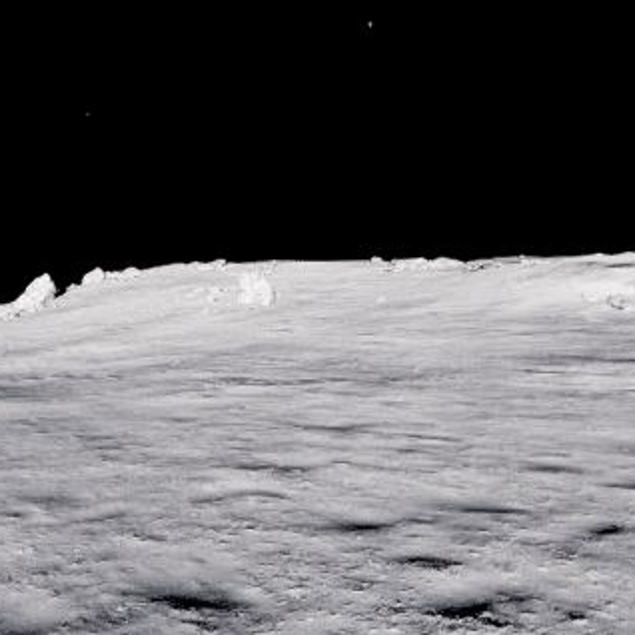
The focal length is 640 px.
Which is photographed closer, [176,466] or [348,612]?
[348,612]

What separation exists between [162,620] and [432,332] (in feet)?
84.8

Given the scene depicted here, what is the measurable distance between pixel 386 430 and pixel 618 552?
6271 mm

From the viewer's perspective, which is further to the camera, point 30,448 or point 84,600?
point 30,448

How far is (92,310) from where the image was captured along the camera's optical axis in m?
48.3

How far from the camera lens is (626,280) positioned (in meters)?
37.2

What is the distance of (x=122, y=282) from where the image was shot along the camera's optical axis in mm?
58491

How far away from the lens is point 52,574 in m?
6.58

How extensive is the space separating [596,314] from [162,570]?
98.6 ft

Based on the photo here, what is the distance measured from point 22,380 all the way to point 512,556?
22105 mm

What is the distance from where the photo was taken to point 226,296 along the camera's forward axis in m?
47.5

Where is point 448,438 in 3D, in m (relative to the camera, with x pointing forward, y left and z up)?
(12.80, -2.26, -2.15)

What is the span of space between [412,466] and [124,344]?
27354mm

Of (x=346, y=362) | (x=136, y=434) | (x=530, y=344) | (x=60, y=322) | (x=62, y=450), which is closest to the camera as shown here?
(x=62, y=450)

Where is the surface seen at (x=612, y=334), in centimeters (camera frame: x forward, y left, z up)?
(2779, -1123, -45)

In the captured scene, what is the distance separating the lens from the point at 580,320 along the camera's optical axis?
3168 centimetres

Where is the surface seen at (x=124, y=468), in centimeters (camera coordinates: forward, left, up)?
(1080, 331, -251)

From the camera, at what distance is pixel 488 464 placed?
1099 cm

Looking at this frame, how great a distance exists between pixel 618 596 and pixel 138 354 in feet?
89.7

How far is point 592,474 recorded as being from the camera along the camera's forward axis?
10451 mm

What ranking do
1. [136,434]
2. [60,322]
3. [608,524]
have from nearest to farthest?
[608,524] < [136,434] < [60,322]

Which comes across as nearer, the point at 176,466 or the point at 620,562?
the point at 620,562

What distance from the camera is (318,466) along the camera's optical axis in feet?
35.7
